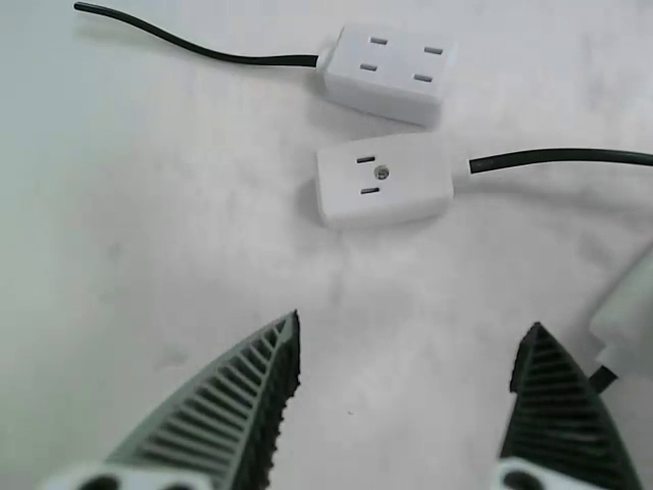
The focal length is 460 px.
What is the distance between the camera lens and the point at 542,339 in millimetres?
108

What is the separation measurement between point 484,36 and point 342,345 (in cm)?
12.2

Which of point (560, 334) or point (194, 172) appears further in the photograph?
point (194, 172)

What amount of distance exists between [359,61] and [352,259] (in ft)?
0.23

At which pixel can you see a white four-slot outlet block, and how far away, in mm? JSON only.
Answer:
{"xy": [388, 69], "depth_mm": 164}

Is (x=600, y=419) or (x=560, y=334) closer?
(x=600, y=419)

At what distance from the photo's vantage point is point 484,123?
165 mm

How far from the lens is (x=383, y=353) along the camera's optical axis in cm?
15.8

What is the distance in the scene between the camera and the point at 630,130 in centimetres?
15.6

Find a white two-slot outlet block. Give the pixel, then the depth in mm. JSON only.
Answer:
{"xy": [383, 183], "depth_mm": 158}

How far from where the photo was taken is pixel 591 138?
158 mm

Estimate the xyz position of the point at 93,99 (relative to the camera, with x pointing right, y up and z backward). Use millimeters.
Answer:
(-92, 58, -194)

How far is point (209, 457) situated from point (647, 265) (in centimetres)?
14.1

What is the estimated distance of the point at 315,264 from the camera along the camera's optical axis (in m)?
0.17

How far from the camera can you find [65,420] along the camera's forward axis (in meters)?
0.17

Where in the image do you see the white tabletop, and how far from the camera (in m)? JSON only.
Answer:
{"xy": [154, 256], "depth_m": 0.178}

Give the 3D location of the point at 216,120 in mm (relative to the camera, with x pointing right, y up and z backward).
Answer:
(-39, 46, -183)

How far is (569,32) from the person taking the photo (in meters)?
0.16

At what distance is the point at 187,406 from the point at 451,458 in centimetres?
9.8

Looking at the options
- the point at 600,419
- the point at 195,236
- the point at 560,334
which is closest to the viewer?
the point at 600,419
